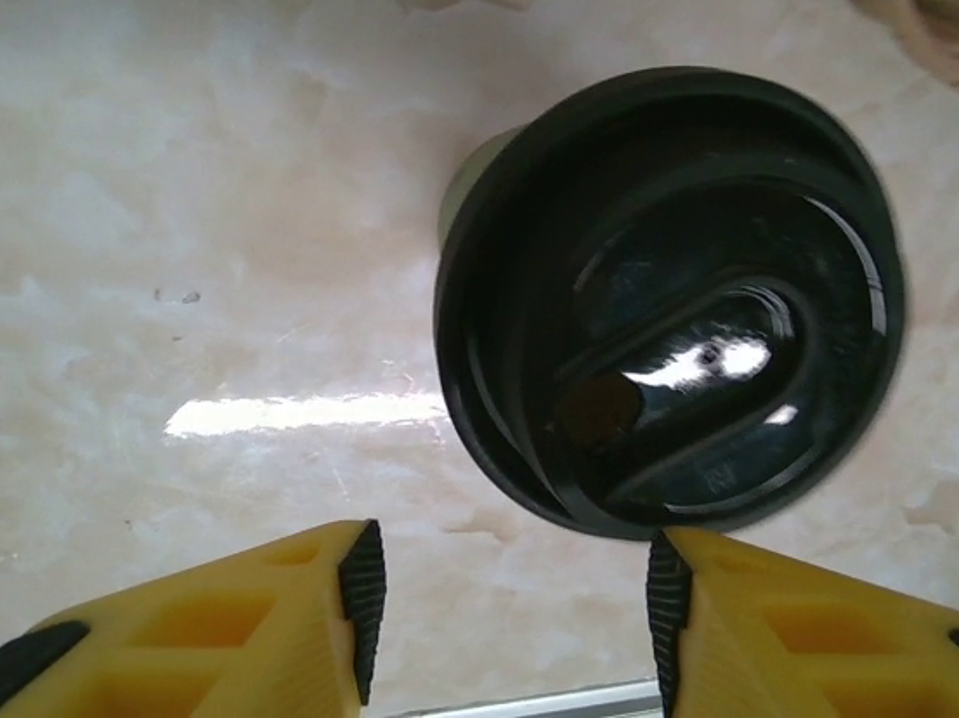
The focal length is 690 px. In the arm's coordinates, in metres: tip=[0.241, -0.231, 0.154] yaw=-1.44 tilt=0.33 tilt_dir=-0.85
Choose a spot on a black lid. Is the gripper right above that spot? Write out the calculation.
Black lid: pixel (671, 288)
Spot straight below the gripper: (474, 460)
Error right in the picture ≈ 0.028 m
Error up in the picture ≈ 0.033 m
Picture right, in the arm's axes = (cos(yaw), sin(yaw)) = (cos(-1.44), sin(-1.44)) = (0.130, -0.991)
Picture up, in the arm's axes = (-sin(yaw), cos(yaw)) = (0.991, 0.130)
Move = error right · picture right + error up · picture up = 0.028 · (0.130, -0.991) + 0.033 · (0.991, 0.130) = (0.036, -0.023) m
New position = tip + move = (0.241, -0.231) + (0.036, -0.023) = (0.277, -0.254) m
Length of the move = √(0.036² + (-0.023)²) = 0.043 m
Lined up (within 0.02 m)? 0.043 ≥ 0.02, so no
